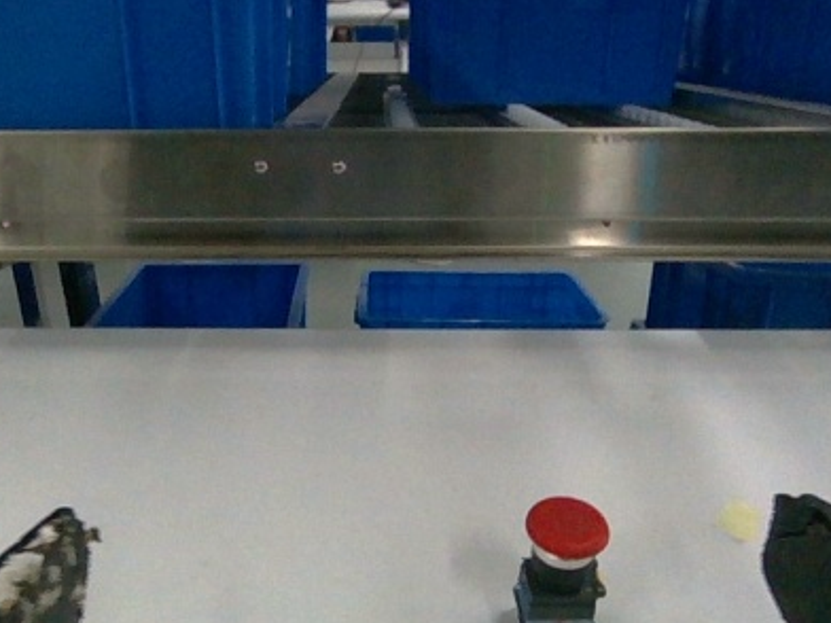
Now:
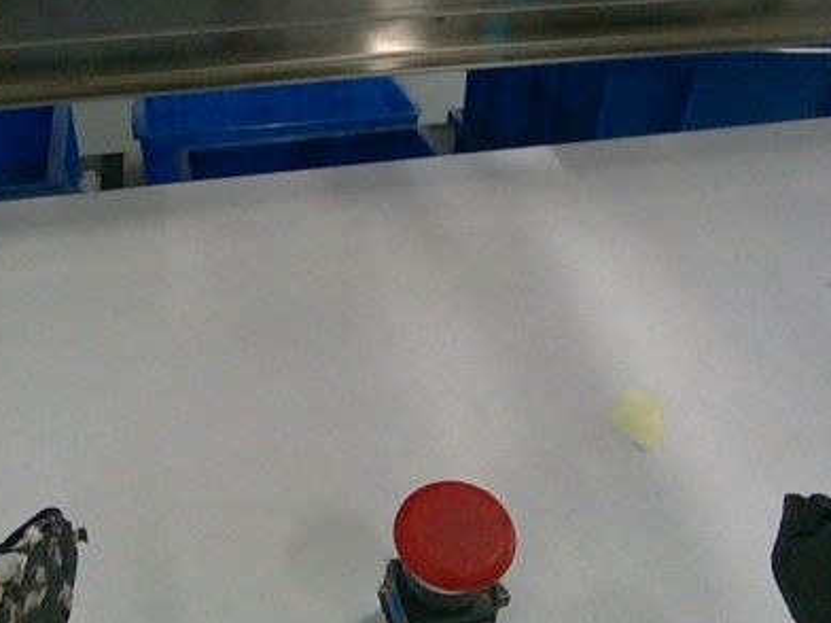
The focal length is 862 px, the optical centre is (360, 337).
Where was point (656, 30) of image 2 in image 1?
[782, 242]
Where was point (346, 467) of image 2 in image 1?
[501, 520]
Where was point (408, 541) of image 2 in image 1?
[534, 524]
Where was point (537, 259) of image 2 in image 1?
[672, 406]
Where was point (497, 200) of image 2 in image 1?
[646, 363]
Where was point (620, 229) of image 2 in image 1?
[747, 394]
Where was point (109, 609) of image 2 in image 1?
[324, 577]
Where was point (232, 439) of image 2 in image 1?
[419, 492]
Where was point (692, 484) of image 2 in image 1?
hidden
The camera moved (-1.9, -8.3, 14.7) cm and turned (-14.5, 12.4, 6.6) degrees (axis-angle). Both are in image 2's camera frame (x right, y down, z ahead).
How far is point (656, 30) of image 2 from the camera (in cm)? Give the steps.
Match in image 1: (782, 242)
Lens distortion: small
Without the rotation = (782, 242) rotated by (14.5, -12.4, -6.6) degrees = (563, -12)
Disparity in x = 563 - 656 = -93 px
Pixels from centre = 563 - 360 = 203 px
Depth = (focal length × move right - pixels from centre × move ahead) / disparity = (862 × (-1.9) - 203 × 14.7) / (-93) = (-1637.8 - 2984.1) / (-93) = -4621.9 / (-93) = 49.7 cm
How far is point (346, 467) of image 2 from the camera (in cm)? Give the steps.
Match in image 1: (501, 520)
Lens distortion: small
Without the rotation = (501, 520) rotated by (14.5, -12.4, -6.6) degrees = (319, 292)
Disparity in y = 292 - 467 = -175 px
Pixels from centre = 292 - 337 = -45 px
Depth = (focal length × move down - pixels from centre × move ahead) / disparity = (862 × (-8.3) - (-45) × 14.7) / (-175) = (-7154.6 - (-661.5)) / (-175) = -6493.1 / (-175) = 37.1 cm
